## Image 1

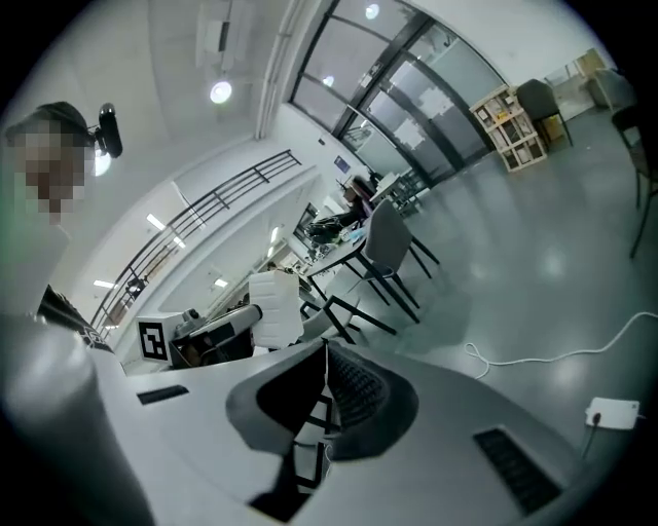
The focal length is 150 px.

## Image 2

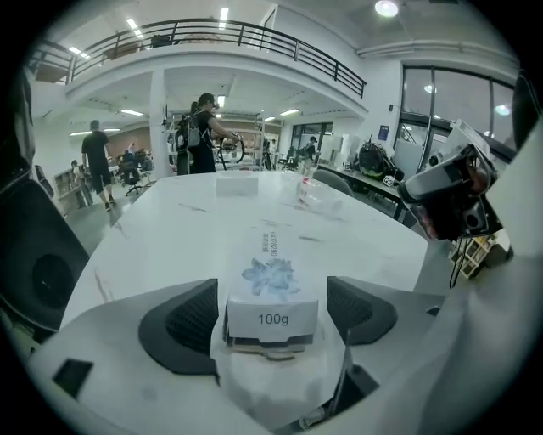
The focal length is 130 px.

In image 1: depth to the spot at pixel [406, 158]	9.4 ft
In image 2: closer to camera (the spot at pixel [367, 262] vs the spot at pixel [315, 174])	the spot at pixel [367, 262]
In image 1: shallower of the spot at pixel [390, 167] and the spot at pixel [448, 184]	the spot at pixel [448, 184]
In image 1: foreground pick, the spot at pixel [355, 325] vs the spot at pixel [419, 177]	the spot at pixel [355, 325]
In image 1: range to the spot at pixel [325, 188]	15.0 ft
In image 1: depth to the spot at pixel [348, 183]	12.3 ft
